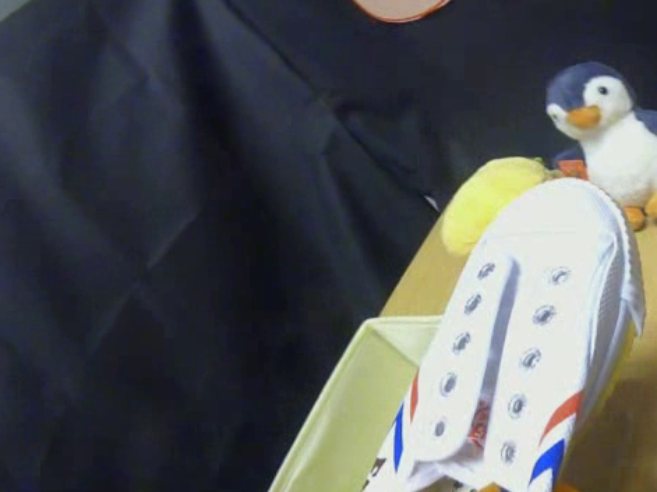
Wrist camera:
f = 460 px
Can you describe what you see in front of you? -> A white sneaker without laces fills much of the lower right, next to a pale green open container on a wooden surface. Behind its toe are a soft yellow object and a plush penguin. Dark, creased fabric covers most of the rest of the view.
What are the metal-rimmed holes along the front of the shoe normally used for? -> They are normally used for threading shoelaces through.
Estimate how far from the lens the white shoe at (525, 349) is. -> about 126mm
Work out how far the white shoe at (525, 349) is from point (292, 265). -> about 1085mm
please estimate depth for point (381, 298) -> about 1191mm
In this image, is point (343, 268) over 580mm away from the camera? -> yes
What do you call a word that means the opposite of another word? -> An antonym
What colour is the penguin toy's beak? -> Orange
